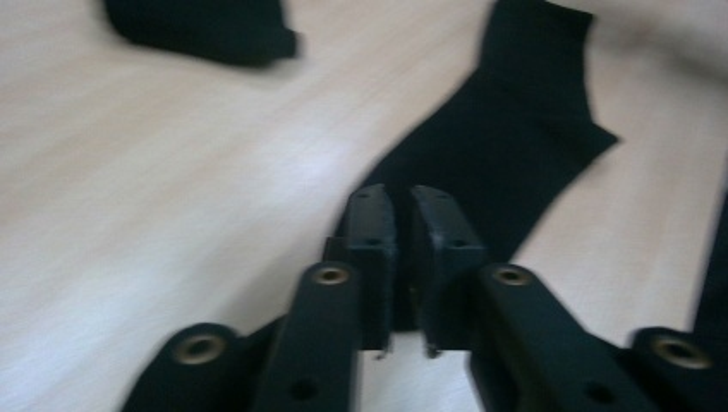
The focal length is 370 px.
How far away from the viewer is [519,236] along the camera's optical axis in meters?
0.17

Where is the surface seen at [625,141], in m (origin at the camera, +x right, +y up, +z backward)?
(0.156, 0.039, -0.221)

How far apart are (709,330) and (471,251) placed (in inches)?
6.43

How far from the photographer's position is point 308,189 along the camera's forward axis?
0.16 metres

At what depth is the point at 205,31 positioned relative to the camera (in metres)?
0.18

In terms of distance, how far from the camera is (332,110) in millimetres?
189

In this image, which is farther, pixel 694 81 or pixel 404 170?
pixel 694 81

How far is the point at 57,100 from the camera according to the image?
0.533 feet

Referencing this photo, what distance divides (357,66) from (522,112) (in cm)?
9.7

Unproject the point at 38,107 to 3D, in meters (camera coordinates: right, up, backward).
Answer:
(-0.140, 0.043, -0.159)

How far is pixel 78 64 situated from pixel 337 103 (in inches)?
4.86

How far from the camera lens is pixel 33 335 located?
0.384 ft

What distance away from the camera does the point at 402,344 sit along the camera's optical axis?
136 millimetres

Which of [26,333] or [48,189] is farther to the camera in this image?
[48,189]

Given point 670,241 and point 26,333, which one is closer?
point 26,333

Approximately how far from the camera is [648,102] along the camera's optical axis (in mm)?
247

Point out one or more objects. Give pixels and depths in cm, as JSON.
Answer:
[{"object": "sock", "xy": [514, 127], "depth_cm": 20.4}]

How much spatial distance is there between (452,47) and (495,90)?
0.04m
